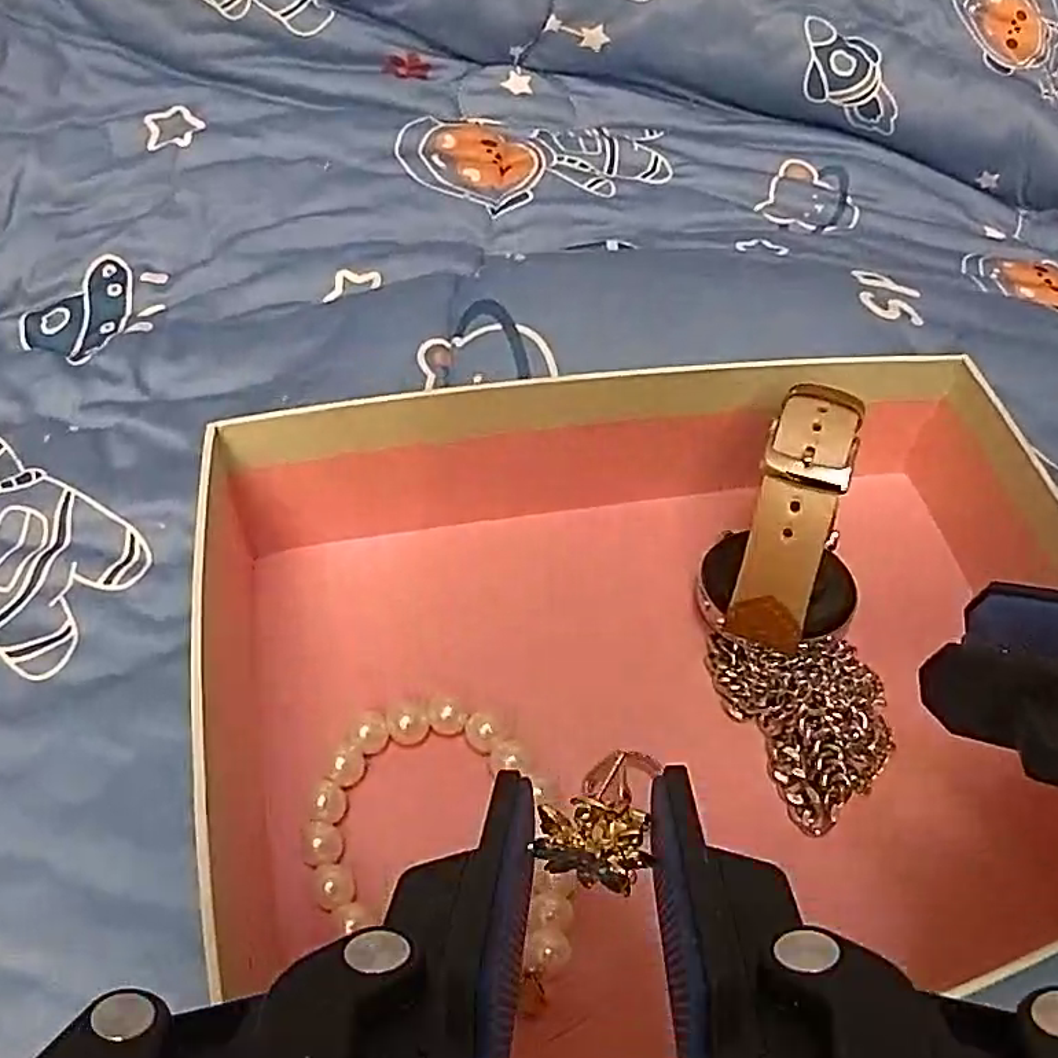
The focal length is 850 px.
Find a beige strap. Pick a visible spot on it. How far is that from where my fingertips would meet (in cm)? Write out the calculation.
Where the fingertips would meet: pixel (595, 795), depth ≈ 13.1 cm
Beige strap: pixel (816, 428), depth ≈ 17.3 cm
Ahead = object depth - fingertip depth = 17.3 - 13.1 = 4.2 cm
Right of the fingertips ≈ 4.7 cm
Down from the fingertips ≈ -6.6 cm
Straight-line distance = √(ahead² + right² + down²) = √(4.2² + 4.7² + (-6.6)²) = 9.1 cm
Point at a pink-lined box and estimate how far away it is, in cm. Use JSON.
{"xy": [503, 546], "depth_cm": 21.8}
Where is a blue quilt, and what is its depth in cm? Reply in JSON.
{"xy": [61, 111], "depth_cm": 25.3}
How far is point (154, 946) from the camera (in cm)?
14.6
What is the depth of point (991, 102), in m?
0.36
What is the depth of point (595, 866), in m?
0.16
